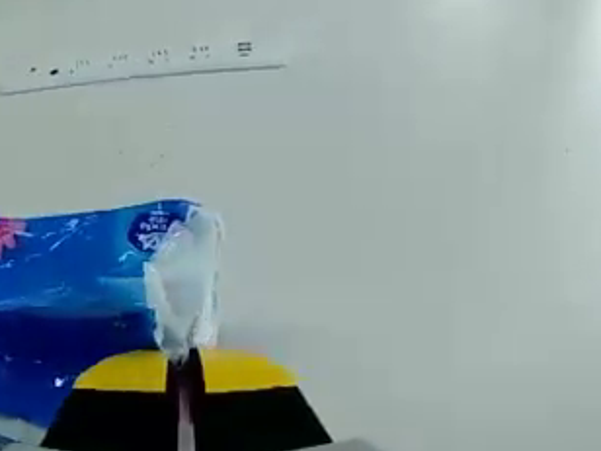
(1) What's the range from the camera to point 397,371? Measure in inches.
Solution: 8.0 inches
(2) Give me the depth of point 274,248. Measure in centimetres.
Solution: 24.4 centimetres
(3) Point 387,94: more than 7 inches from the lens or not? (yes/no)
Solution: Yes
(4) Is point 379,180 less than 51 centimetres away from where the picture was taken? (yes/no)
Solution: Yes
